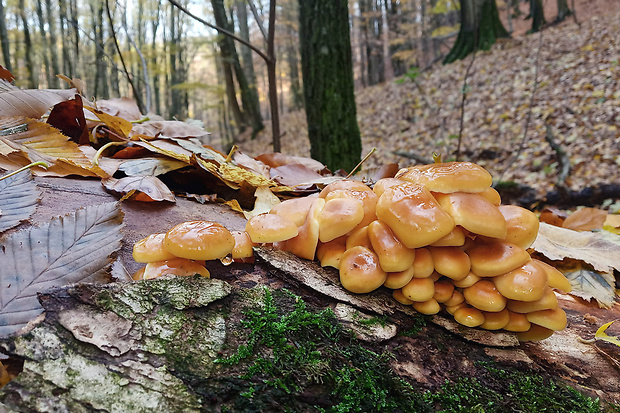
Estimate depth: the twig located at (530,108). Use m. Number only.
0.754

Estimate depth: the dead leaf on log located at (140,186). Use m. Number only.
0.281

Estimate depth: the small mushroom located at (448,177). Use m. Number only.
0.216

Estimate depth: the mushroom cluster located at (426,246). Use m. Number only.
0.221

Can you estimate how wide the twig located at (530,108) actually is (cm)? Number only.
0.3

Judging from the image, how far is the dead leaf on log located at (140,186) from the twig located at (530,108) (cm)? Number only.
68.1

